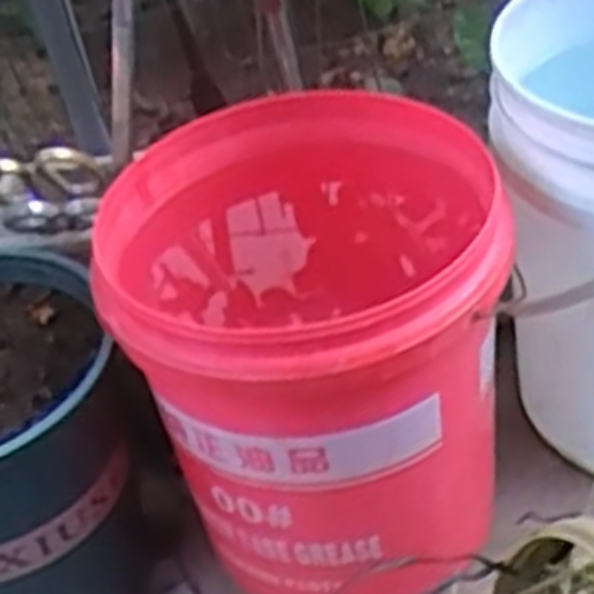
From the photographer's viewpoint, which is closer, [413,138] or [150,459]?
[413,138]

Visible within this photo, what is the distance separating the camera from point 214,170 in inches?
36.84

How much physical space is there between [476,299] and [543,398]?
27.5cm

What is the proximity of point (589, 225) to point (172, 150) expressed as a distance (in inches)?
12.69

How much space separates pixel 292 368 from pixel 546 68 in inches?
15.63

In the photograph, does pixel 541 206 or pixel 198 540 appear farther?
pixel 198 540

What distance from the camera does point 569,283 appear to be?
86.9 cm

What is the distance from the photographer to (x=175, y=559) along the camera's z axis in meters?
1.035

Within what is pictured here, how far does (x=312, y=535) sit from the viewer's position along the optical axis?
875mm

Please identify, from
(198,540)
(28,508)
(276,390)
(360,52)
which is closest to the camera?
(276,390)

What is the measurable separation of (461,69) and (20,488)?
0.744 meters

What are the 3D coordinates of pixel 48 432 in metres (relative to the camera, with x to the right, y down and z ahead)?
(-0.168, 0.092, 0.804)

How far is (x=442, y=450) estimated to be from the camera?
2.766 ft

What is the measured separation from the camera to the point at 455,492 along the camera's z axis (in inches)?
34.27

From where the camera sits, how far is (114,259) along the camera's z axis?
34.02 inches

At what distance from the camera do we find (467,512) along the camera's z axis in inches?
35.18

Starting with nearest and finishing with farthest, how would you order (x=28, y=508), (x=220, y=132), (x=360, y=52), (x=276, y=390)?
(x=276, y=390) < (x=28, y=508) < (x=220, y=132) < (x=360, y=52)

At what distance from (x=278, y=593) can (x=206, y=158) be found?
0.349 meters

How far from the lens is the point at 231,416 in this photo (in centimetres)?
79.8

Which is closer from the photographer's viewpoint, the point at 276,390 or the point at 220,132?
the point at 276,390

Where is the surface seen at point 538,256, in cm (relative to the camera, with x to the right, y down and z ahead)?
(18.4, -3.1, 89.0)

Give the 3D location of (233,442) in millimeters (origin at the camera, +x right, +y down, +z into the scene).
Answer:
(-44, 101, 820)

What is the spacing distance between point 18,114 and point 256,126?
51.2cm
